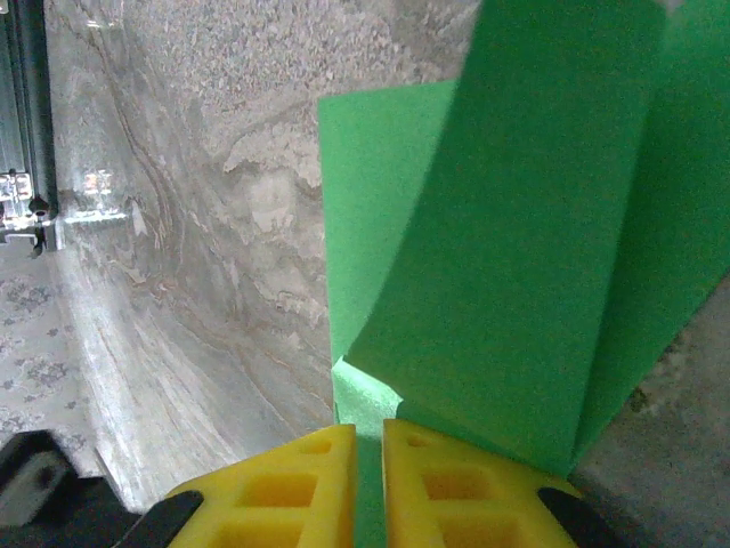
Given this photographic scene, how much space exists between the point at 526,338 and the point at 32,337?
30.05 inches

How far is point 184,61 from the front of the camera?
0.140 m

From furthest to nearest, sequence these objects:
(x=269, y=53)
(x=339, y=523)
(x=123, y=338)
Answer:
1. (x=123, y=338)
2. (x=269, y=53)
3. (x=339, y=523)

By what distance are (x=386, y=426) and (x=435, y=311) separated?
25mm

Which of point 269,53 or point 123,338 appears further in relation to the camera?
point 123,338

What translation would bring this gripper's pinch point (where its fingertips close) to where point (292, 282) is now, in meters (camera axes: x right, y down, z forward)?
(-0.020, -0.033, 0.023)

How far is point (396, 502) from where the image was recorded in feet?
0.201

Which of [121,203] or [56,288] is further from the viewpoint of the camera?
[56,288]

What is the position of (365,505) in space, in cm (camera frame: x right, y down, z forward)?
(0.0, 5.6, 10.7)

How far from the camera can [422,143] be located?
7.4 cm

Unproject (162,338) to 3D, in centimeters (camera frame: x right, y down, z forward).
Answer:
(-10.6, 3.3, 23.0)

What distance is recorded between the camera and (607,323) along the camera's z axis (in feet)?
0.189

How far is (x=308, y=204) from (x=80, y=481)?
0.373 ft

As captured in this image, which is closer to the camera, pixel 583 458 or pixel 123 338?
pixel 583 458

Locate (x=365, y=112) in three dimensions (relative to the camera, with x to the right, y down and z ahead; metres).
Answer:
(0.000, -0.030, 0.082)

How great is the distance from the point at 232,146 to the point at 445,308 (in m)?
0.084

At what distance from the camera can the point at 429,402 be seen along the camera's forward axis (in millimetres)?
84

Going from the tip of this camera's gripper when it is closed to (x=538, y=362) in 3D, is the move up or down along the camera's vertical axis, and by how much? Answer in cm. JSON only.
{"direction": "up", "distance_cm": 2.2}

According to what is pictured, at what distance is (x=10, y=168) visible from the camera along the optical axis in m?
0.357

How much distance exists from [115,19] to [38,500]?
178mm

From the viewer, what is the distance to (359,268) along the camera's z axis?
0.093 meters

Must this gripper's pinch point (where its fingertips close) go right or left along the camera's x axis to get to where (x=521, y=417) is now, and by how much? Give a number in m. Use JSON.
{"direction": "right", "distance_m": 0.023}

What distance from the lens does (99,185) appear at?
268 millimetres

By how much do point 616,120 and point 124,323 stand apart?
12.41 inches

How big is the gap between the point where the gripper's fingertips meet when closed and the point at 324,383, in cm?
2.6

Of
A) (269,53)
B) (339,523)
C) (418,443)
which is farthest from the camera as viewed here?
(269,53)

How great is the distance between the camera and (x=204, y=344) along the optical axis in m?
0.180
